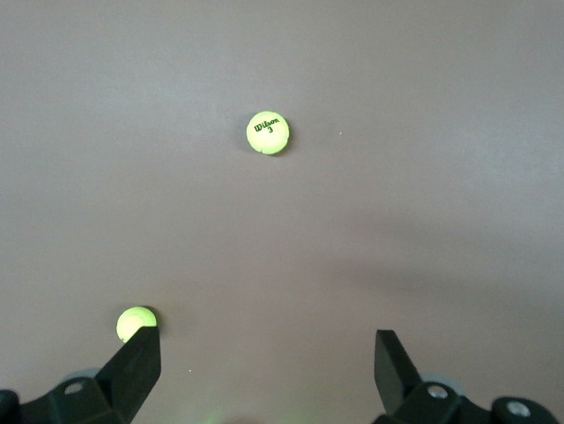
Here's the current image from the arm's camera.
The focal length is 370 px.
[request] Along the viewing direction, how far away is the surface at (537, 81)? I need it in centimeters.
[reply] 59.6
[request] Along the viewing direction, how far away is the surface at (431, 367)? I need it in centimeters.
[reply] 68.3
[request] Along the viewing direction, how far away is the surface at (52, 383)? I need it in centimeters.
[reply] 73.8
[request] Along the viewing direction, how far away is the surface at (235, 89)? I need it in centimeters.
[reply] 62.9
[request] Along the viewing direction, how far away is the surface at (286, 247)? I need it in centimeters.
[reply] 66.5
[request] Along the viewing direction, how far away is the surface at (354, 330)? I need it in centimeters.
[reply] 68.1
